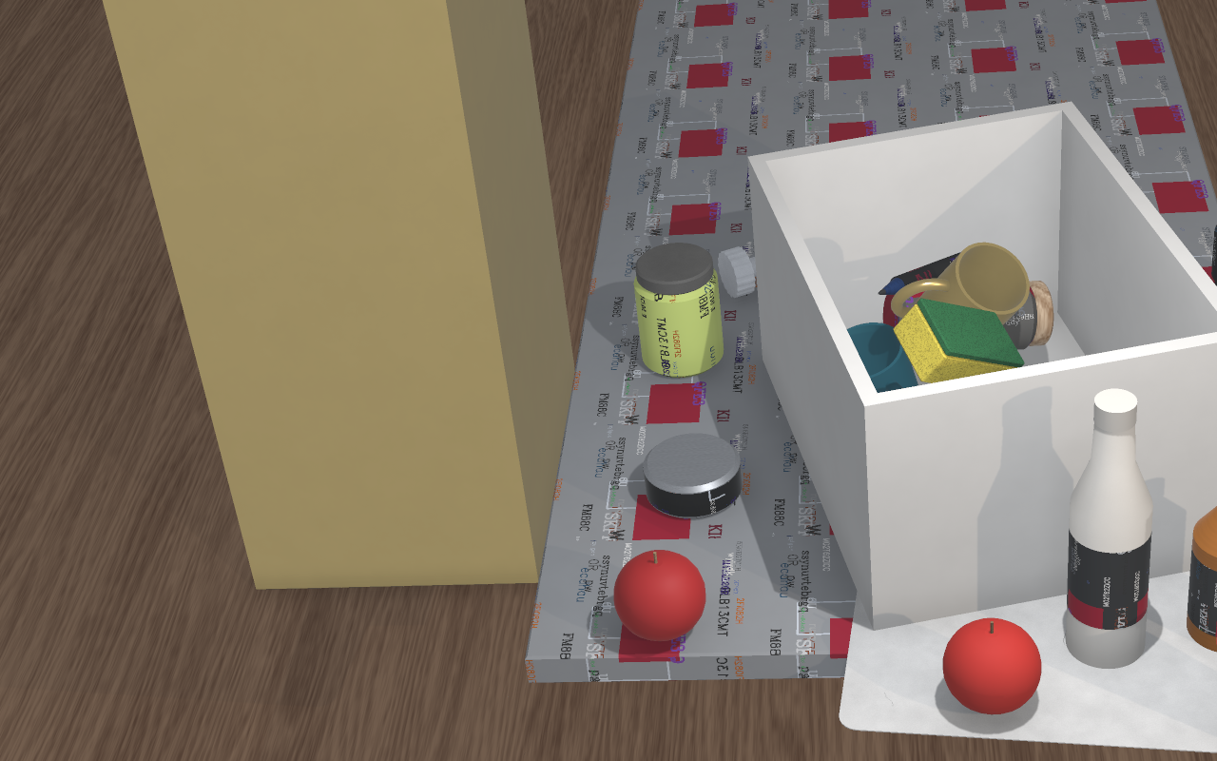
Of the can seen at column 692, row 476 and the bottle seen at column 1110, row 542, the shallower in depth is the bottle.
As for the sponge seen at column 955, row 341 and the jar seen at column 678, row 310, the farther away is the jar.
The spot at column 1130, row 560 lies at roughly 1.53 m from the camera.
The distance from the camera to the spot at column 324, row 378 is 2.83 m.
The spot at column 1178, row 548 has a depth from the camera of 1.65 m.
